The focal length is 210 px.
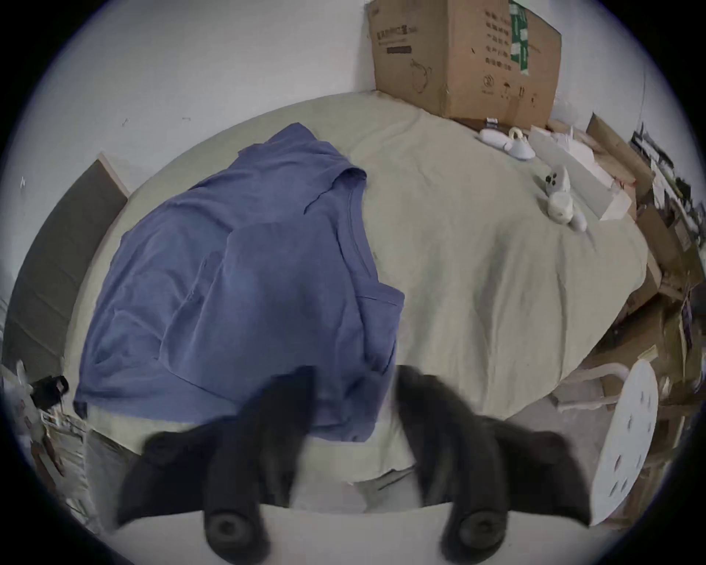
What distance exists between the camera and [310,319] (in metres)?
0.194

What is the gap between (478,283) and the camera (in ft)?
0.553

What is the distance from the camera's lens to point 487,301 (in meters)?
0.158

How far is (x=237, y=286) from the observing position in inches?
8.38

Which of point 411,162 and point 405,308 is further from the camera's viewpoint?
point 411,162

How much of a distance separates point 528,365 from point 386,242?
6.91 inches

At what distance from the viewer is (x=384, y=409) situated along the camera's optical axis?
0.156 m

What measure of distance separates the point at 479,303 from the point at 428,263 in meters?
0.060

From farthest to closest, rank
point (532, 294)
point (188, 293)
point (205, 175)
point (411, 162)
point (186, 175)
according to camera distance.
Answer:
point (186, 175), point (205, 175), point (411, 162), point (188, 293), point (532, 294)

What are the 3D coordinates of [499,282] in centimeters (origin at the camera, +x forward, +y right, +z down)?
(16.5, 13.8, 0.0)

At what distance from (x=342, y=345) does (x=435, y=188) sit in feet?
0.735

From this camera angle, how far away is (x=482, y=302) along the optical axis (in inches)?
6.24

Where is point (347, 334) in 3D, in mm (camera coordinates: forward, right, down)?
(185, -5, 46)

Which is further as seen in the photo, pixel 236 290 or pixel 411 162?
pixel 411 162

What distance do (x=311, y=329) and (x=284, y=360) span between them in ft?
0.129

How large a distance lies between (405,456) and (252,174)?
0.423 m

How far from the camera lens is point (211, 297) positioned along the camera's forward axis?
0.685 feet

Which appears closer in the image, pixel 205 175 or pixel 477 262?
pixel 477 262

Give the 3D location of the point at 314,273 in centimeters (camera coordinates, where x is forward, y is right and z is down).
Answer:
(21.6, -4.0, -1.0)

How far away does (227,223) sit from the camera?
24.0 cm

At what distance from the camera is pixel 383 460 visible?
0.363ft

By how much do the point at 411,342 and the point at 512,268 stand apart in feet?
0.435

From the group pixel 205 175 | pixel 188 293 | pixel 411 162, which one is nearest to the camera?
pixel 188 293
